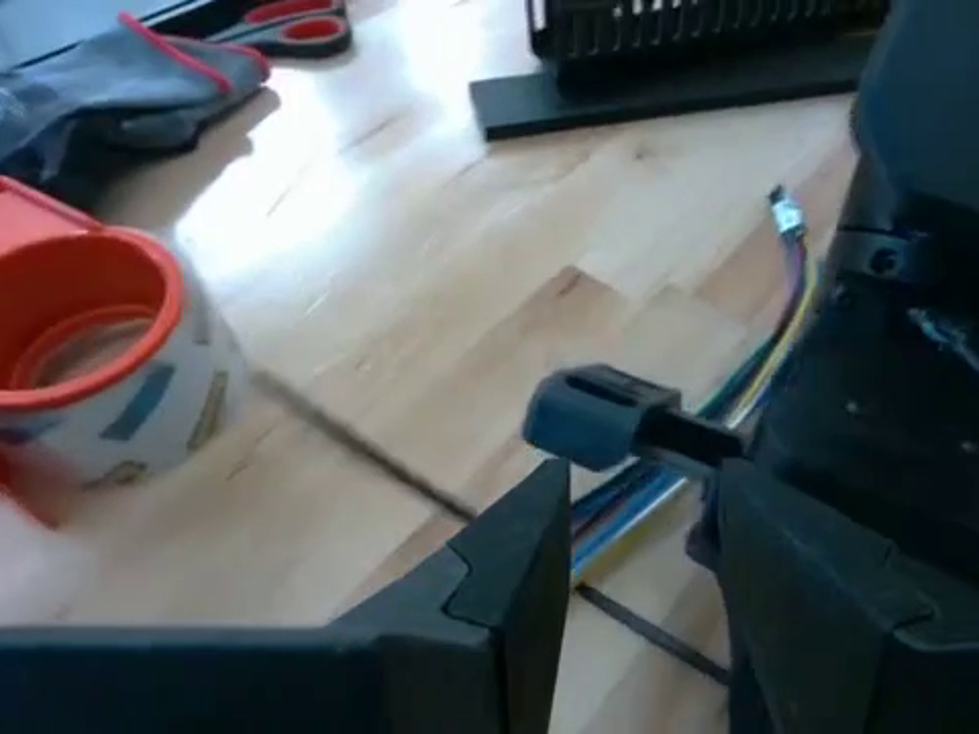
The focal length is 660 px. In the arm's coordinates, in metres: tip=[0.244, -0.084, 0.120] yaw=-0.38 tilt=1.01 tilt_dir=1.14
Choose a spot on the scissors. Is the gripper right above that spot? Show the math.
Scissors: pixel (292, 39)
Going straight down, the gripper lands at: (579, 689)
Gap right in the picture: about -0.189 m
Gap up in the picture: about 0.383 m
Picture right, in the arm's axes = (cos(yaw), sin(yaw)) = (cos(-0.38), sin(-0.38)) = (0.929, -0.371)
Picture up, in the arm's axes = (-sin(yaw), cos(yaw)) = (0.371, 0.929)
Move = gap right * picture right + gap up * picture up = -0.189 * (0.929, -0.371) + 0.383 * (0.371, 0.929) = (-0.033, 0.426) m
Goal = tip + move = (0.244, -0.084) + (-0.033, 0.426) = (0.211, 0.342) m
Distance to move = sqrt((-0.033)^2 + 0.426^2) = 0.427 m
Lined up (within 0.02 m)? 0.427 >= 0.02, so no
